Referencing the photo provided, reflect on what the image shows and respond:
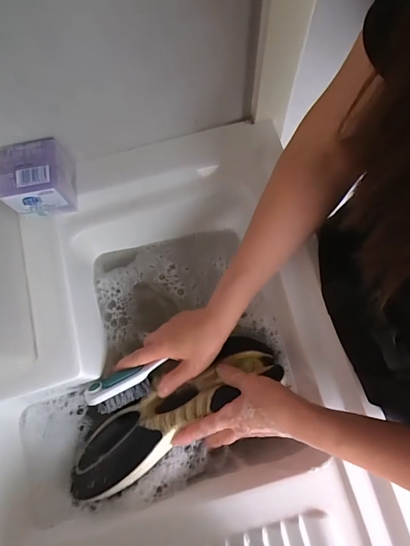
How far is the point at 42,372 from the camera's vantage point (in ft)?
1.660

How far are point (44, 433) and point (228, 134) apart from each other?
0.478 meters

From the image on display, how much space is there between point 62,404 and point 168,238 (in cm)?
27.9

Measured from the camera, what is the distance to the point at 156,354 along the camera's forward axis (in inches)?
18.64

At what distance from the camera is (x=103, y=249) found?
0.564m

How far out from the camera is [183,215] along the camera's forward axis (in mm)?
536

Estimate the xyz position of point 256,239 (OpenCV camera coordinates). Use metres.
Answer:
(0.058, -0.038, 0.413)

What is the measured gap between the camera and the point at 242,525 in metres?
0.417

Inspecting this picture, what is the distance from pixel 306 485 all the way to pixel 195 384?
0.579ft

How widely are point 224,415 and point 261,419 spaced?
0.048 m

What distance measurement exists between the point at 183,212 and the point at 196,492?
36.8 centimetres

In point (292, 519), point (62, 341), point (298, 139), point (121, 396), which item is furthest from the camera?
point (62, 341)

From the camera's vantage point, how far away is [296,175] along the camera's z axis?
365 mm

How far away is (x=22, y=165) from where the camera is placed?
437mm

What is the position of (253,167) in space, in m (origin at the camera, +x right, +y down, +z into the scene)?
(0.071, -0.156, 0.534)

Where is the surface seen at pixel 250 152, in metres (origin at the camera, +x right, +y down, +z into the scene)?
(0.066, -0.175, 0.528)

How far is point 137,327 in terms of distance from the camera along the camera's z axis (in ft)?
1.762

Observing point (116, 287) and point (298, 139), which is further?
point (116, 287)

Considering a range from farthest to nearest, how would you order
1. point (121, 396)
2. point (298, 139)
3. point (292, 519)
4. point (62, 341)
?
point (62, 341)
point (121, 396)
point (292, 519)
point (298, 139)

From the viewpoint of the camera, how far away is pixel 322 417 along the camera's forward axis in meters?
0.372

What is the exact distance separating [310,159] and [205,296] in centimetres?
26.6

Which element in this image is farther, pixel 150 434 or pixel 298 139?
pixel 150 434

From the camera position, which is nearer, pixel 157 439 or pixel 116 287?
pixel 157 439
